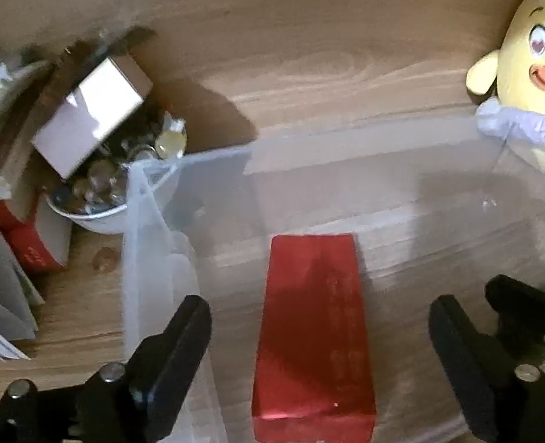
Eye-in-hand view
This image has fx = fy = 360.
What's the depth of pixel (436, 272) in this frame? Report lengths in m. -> 0.215
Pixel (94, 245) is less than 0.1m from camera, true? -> No
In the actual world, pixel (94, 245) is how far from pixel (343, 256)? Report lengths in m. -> 0.180
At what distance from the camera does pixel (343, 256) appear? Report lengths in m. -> 0.218
